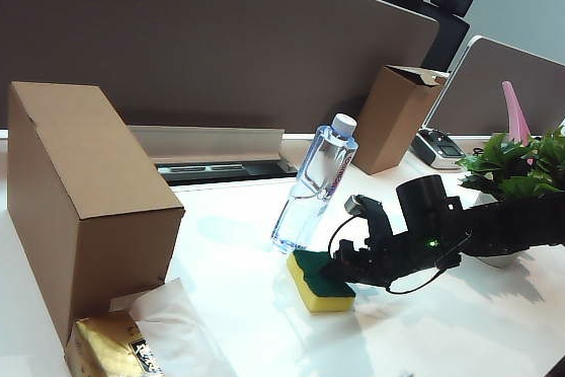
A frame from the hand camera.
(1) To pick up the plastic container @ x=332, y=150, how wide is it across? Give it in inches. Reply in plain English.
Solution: A grasp on the plastic container @ x=332, y=150 requires a jaw opening of about 2.3 in.
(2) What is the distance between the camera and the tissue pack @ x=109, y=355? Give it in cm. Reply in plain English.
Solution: Measured from the camera, the tissue pack @ x=109, y=355 is 40.8 cm away.
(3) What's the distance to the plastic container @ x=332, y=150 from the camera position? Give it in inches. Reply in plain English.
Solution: The range from the camera to the plastic container @ x=332, y=150 is 24.6 in.
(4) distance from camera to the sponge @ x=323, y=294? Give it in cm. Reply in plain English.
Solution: The sponge @ x=323, y=294 sits 63.2 cm from the camera.
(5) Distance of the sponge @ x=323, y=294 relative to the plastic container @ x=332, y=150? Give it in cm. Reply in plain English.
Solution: The distance from the plastic container @ x=332, y=150 to the sponge @ x=323, y=294 is 19.8 cm.
